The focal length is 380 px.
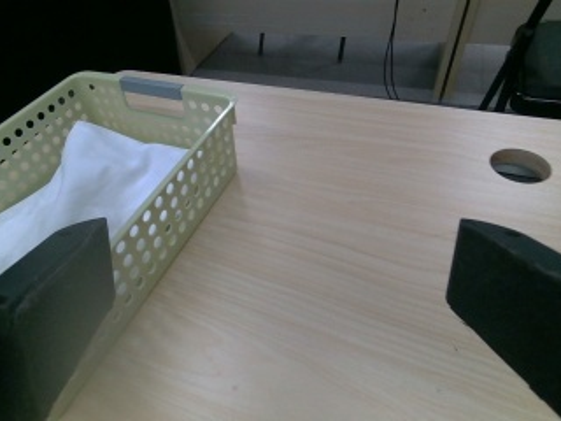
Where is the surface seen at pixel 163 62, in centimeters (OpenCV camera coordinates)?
(-49.7, -63.1, 157.7)

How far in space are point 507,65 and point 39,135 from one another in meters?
1.01

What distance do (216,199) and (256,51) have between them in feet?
6.24

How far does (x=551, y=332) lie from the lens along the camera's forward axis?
2.85 inches

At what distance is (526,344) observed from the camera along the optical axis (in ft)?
0.25

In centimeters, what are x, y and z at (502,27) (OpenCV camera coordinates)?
(73.9, -61.5, 134.4)

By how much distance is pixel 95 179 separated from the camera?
32.4cm

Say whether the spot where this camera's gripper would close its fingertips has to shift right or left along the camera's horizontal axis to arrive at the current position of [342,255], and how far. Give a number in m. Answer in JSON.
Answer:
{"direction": "right", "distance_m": 0.052}

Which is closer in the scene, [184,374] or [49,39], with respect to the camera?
[184,374]

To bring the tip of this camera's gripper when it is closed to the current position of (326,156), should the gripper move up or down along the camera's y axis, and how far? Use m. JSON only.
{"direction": "up", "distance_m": 0.062}

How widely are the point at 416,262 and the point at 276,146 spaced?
0.19 m

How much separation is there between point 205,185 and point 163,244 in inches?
2.70

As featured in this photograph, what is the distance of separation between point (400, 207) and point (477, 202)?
67 mm

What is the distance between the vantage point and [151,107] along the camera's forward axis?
48.3 centimetres

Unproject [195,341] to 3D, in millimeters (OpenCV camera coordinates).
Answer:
(-63, 96, 275)

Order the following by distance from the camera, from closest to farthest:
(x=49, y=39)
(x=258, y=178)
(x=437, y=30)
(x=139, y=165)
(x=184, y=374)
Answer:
(x=184, y=374)
(x=139, y=165)
(x=258, y=178)
(x=49, y=39)
(x=437, y=30)

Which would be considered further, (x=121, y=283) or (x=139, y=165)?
(x=139, y=165)

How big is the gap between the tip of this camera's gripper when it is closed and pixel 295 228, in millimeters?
230

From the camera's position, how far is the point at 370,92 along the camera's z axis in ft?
5.64

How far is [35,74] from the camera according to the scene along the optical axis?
1144 mm

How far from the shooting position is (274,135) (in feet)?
1.43

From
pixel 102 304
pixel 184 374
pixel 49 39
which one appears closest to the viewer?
pixel 102 304

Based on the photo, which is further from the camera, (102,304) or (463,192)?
(463,192)

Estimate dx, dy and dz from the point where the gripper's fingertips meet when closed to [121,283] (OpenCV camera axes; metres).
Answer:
(-0.112, 0.046, 0.150)

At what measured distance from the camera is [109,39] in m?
1.32

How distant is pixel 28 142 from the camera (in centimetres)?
36.9

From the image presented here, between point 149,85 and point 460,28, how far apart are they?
136.0cm
